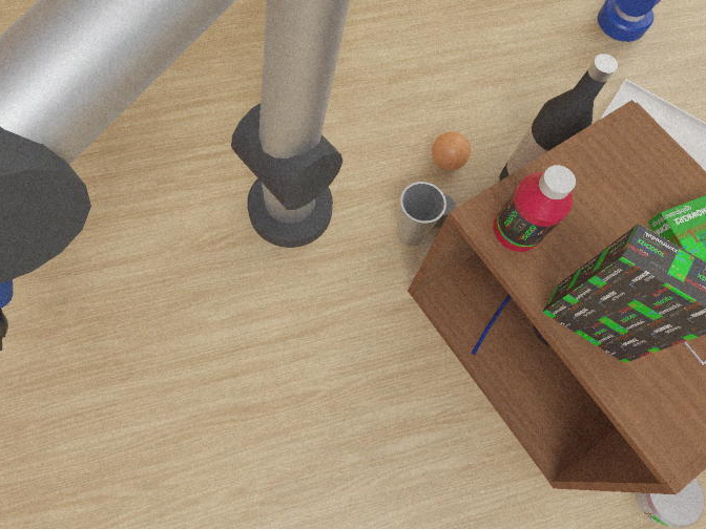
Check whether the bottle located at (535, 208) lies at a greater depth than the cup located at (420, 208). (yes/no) no
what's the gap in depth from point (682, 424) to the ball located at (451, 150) The extra depth of the ball located at (451, 150) over point (682, 424) is 362 millimeters.
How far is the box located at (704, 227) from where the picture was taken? Looking through the camera, the box located at (704, 227) is about 618 millimeters away.
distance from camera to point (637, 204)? From where the picture was taken, point (637, 204) is about 653 millimeters away.
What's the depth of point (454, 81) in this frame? Looking through the camera, point (454, 81) is about 1055 millimeters away.
